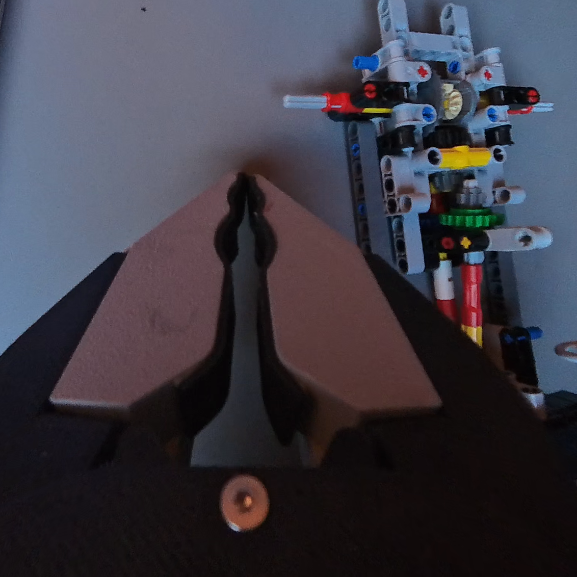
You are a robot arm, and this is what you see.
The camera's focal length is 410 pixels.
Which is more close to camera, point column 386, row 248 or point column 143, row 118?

point column 143, row 118

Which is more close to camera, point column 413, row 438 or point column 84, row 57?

point column 413, row 438

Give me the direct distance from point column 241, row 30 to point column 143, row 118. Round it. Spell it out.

five centimetres

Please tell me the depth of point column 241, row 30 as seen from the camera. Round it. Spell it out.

fourteen centimetres

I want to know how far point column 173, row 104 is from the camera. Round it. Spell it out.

fourteen centimetres

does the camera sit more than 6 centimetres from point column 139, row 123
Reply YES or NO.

YES

